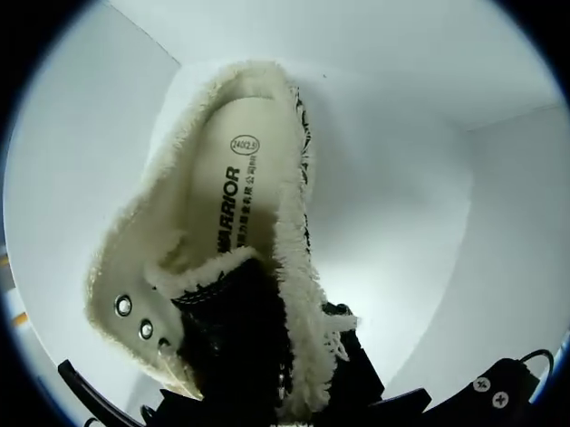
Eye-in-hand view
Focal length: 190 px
Input: Would the spot at <142, 109> be more than 5cm from the camera in this shot?
Output: yes
Input: Would the spot at <314, 83> be more than 30cm from the camera in this shot?
Output: no
Input: Would the spot at <154, 105> be more than 22cm from the camera in this shot?
Output: no
Input: Would the spot at <420, 194> be more than 7cm from the camera in this shot?
Output: yes
Input: Would the spot at <334, 69> be more than 20cm from the camera in this shot?
Output: no
Input: Would the spot at <440, 174> be more than 6cm from the camera in this shot?
Output: yes
